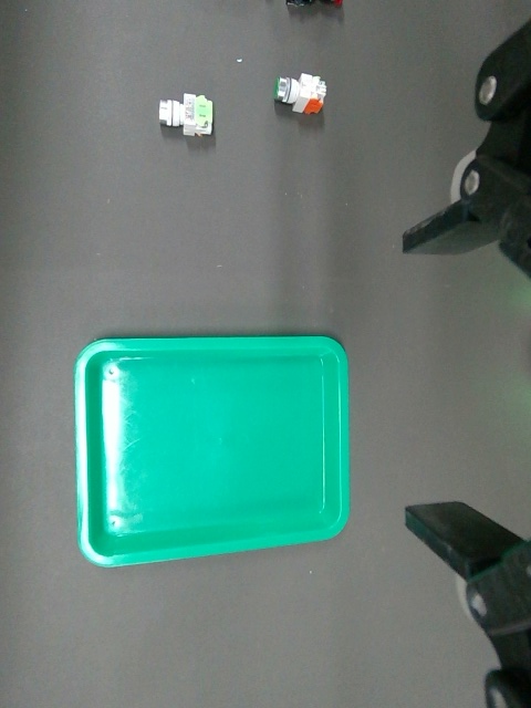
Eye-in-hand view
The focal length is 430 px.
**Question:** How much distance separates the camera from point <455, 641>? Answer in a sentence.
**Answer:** In camera coordinates, point <455, 641> has a depth of 641 millimeters.

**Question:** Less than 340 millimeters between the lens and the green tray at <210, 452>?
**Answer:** No

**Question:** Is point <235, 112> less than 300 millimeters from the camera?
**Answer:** No

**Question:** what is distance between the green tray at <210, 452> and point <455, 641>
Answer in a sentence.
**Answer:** Between the green tray at <210, 452> and point <455, 641>, the distance is 480 millimeters.

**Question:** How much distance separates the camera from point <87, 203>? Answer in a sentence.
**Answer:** Seen from the camera, point <87, 203> lies at a depth of 513 millimeters.

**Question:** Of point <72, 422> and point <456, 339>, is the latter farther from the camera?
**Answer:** Yes

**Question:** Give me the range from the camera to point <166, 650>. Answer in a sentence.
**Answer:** Seen from the camera, point <166, 650> lies at a depth of 540 millimeters.

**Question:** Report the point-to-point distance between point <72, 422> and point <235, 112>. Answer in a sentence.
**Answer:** The real-world distance between point <72, 422> and point <235, 112> is approximately 442 millimeters.

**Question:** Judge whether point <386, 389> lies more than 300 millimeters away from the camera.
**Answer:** Yes

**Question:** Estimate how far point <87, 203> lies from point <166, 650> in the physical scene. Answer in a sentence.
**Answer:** The distance from point <166, 650> to point <87, 203> is 567 millimeters.

